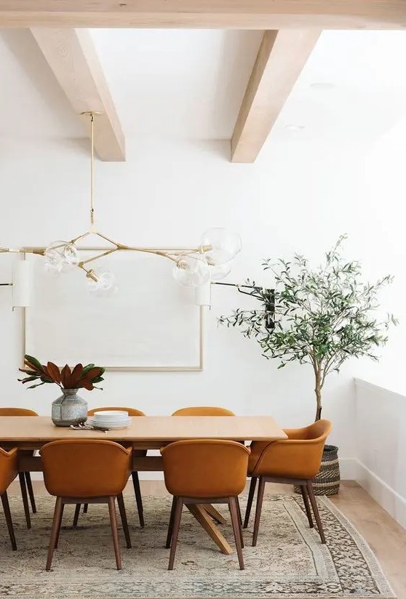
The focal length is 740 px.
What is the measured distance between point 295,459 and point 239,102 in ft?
8.12

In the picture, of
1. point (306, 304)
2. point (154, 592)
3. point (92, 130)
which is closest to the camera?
point (154, 592)

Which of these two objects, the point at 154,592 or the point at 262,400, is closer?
the point at 154,592

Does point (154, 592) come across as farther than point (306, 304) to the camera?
No

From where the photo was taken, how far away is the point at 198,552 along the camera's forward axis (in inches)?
167

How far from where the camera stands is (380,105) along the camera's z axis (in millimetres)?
5277

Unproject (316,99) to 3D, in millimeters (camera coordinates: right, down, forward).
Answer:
(788, -1396, 5121)

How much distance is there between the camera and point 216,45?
4.01 metres

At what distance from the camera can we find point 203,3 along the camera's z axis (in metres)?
2.96

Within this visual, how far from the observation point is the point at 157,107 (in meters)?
5.34

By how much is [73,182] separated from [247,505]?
309 centimetres

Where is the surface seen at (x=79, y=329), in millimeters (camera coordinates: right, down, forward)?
(-1049, 257, 6258)

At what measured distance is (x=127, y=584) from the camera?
12.4 ft

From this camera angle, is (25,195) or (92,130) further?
(25,195)

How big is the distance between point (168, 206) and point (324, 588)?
11.7ft

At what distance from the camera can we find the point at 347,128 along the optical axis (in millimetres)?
6004

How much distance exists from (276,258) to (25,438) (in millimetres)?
2955

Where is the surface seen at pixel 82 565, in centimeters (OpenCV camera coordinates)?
(-66, 146, 404)

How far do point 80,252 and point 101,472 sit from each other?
2.72 metres

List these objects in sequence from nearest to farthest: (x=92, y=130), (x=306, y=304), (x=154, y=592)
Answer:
(x=154, y=592)
(x=92, y=130)
(x=306, y=304)

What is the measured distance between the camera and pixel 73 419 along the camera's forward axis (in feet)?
14.9

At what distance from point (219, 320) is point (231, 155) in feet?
4.60

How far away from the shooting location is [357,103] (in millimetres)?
5227
